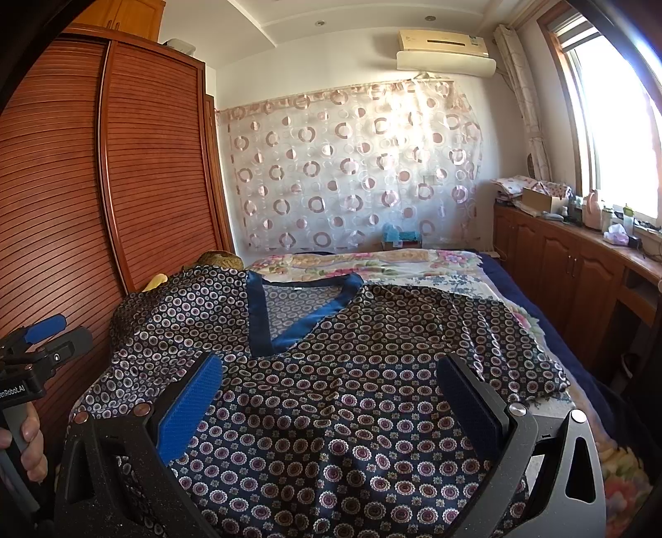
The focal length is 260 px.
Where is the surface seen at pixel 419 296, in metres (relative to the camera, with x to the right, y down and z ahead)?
(0.156, 0.025, 0.438)

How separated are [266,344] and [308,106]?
216.8 centimetres

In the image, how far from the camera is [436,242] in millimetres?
2086

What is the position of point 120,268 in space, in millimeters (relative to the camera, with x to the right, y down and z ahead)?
(-786, -52, 718)

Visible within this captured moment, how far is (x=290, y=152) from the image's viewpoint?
2.01 metres

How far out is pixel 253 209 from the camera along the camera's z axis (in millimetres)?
2272

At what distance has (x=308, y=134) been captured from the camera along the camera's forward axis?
1.93 m

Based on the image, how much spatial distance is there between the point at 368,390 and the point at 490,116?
243.3 cm

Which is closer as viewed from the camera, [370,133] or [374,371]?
[374,371]

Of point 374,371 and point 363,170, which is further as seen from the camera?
point 363,170

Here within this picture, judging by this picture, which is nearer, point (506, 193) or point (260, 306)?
point (260, 306)

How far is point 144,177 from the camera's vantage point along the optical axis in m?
0.81

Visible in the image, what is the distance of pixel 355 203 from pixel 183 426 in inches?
85.91

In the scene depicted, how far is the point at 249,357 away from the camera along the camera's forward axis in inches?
13.29

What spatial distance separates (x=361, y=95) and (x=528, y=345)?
220.5 cm

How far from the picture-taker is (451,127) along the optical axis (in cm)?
168.5

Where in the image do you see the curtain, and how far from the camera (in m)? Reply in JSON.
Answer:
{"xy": [351, 174], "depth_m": 2.018}

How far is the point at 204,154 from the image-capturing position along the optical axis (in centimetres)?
119.6
